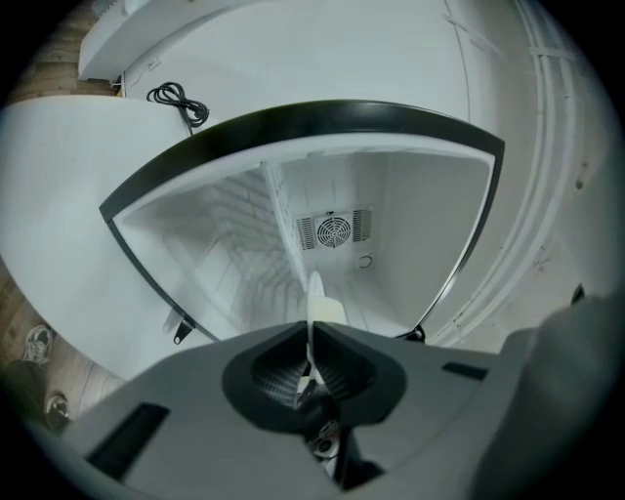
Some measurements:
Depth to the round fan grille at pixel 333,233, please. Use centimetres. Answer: 34.6 cm
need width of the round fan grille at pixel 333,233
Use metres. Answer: 0.079 m
